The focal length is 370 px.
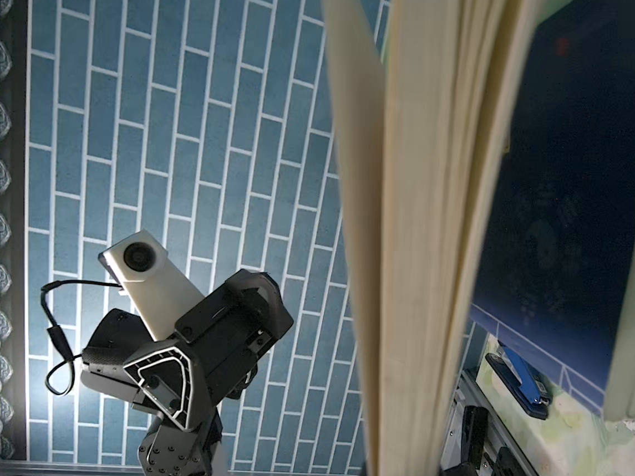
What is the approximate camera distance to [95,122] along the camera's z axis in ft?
2.23

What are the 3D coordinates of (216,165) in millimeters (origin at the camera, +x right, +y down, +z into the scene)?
(-160, -110, 692)

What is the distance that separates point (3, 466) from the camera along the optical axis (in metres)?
0.80

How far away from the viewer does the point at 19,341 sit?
0.76 m

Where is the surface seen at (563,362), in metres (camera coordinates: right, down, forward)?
(0.090, 0.042, 0.120)

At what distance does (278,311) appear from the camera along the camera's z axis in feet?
1.00

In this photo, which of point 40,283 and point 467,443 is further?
point 40,283

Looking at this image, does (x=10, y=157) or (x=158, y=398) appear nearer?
(x=158, y=398)

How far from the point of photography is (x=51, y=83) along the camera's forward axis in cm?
67.1

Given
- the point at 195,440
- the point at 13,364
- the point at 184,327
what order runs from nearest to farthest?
the point at 184,327, the point at 195,440, the point at 13,364

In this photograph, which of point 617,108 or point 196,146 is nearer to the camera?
point 617,108

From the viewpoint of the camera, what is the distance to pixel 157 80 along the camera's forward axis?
66.8cm

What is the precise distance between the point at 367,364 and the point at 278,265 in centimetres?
67.0

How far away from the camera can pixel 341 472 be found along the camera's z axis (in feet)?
2.71

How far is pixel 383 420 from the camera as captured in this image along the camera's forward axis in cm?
5.8

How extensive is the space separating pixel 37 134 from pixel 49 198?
9.1 cm

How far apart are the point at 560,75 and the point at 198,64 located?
627 mm

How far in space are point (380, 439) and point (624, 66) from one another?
12.3 cm

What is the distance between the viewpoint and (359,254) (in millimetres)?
62

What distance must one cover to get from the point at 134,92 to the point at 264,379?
516mm

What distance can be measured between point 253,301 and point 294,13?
0.51 meters

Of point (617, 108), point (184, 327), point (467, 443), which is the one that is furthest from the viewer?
point (467, 443)

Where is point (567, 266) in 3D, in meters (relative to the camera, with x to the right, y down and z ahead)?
(0.092, 0.010, 0.123)
